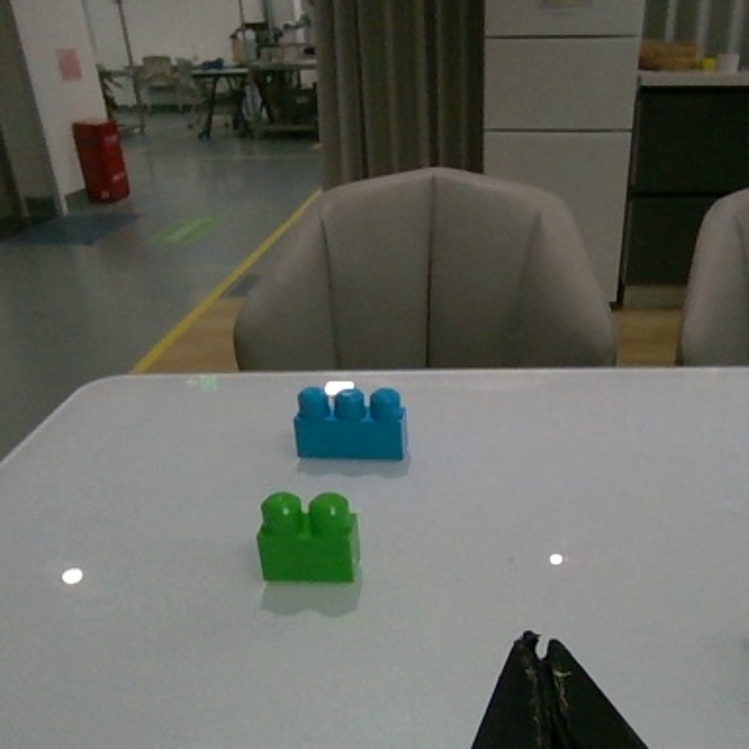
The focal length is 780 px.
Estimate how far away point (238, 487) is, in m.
0.661
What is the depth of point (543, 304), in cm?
93.9
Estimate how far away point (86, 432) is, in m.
0.764
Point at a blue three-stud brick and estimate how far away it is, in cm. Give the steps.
Location: (345, 432)
Endpoints: (294, 424), (405, 424)
Apparent size = 405 - 294 = 111 px
Physical size: about 9.9 cm
Distance = focal length * physical size / apparent size = 780 * 9.9 / 111 = 69.6 cm
